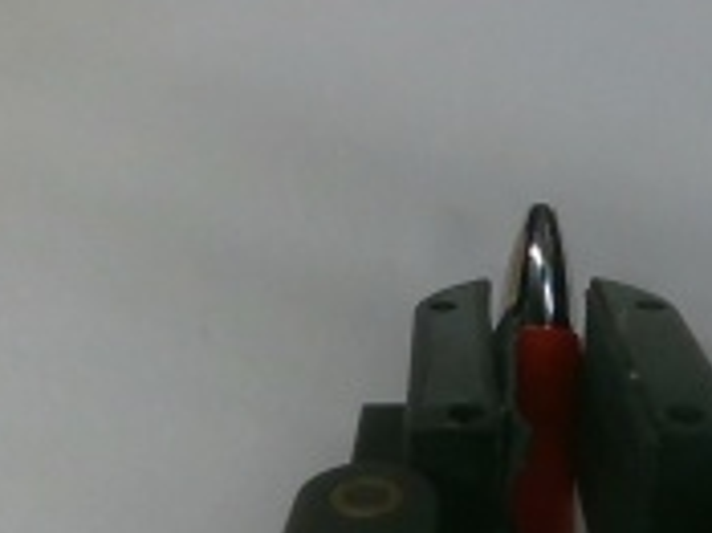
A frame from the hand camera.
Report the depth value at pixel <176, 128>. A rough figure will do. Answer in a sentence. I'd estimate 16 cm.
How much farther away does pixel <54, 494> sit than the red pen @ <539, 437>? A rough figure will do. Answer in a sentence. I'd say 4 cm.
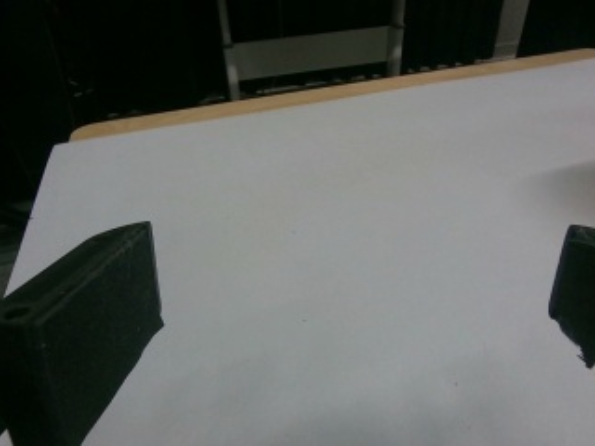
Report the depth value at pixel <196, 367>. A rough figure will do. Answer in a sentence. I'd estimate 19 cm.
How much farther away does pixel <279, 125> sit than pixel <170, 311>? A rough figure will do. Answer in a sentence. I'd say 19 cm.
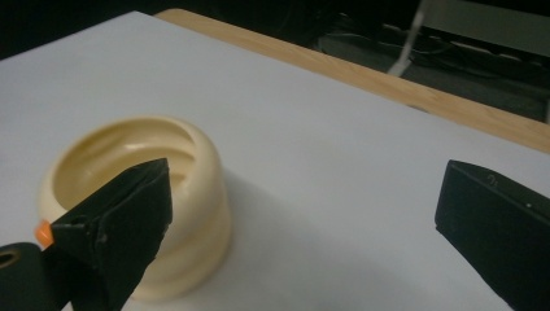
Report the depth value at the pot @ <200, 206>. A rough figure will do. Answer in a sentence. I'd estimate 16 cm.
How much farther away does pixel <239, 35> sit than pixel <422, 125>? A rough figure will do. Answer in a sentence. I'd say 19 cm.
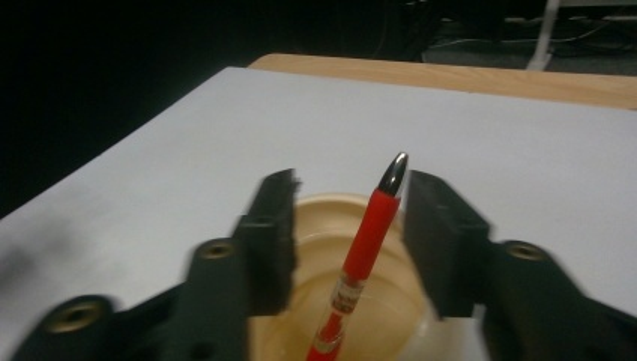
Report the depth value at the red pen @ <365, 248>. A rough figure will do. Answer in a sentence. I'd estimate 11 cm.
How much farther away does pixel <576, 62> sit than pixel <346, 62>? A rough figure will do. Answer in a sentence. I'd say 91 cm.
